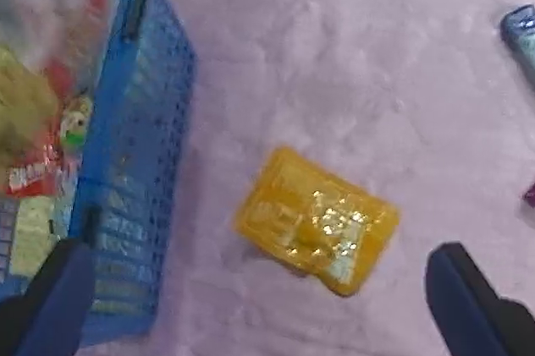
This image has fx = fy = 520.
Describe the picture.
A shiny yellow packet lies on a pale pinkish surface between two dark gripper fingers, beside a blue basket holding various packages.

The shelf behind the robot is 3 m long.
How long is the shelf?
3 m

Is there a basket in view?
Yes

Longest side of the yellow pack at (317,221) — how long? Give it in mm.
83

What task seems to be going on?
Picking up packets

